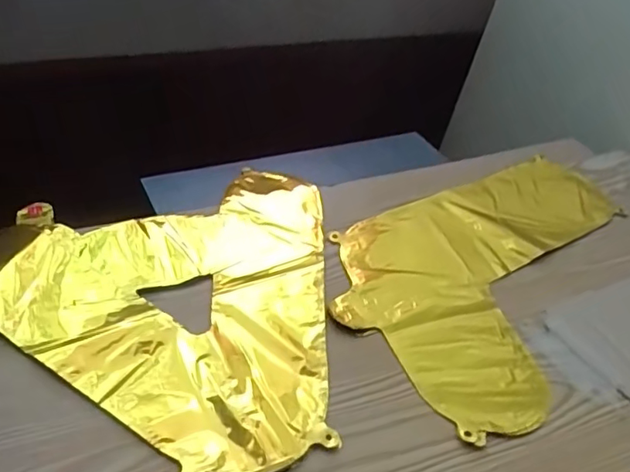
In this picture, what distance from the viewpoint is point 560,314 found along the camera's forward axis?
0.576 metres

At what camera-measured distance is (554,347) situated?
53.9cm

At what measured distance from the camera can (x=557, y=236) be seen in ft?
2.214

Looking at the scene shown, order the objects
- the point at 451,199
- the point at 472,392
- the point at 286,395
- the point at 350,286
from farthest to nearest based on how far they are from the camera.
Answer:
the point at 451,199 → the point at 350,286 → the point at 472,392 → the point at 286,395

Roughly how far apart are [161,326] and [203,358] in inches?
2.10

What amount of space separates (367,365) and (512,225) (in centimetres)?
28.2

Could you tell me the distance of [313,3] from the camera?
1253 millimetres

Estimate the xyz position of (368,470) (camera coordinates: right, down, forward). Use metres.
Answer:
(0.037, 0.170, 0.410)

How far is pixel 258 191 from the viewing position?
645mm

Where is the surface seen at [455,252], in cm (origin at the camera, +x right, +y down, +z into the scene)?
(14.0, 1.8, 60.5)

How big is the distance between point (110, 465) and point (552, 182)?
622 millimetres

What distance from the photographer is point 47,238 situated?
1.638ft

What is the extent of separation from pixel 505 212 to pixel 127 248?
17.05 inches

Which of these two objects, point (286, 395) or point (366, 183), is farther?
point (366, 183)

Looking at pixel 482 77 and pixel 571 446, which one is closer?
pixel 571 446

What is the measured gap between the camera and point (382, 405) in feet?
1.497

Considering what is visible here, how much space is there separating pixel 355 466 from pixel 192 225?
11.44 inches

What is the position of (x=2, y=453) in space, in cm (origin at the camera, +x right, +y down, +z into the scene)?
(-21.7, 15.2, 35.4)

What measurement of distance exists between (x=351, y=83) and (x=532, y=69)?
0.353m

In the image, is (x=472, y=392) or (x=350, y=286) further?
(x=350, y=286)

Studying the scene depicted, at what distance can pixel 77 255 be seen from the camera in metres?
0.505

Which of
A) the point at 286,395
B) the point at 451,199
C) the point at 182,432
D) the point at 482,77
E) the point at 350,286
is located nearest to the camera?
the point at 182,432

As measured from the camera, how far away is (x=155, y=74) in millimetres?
932
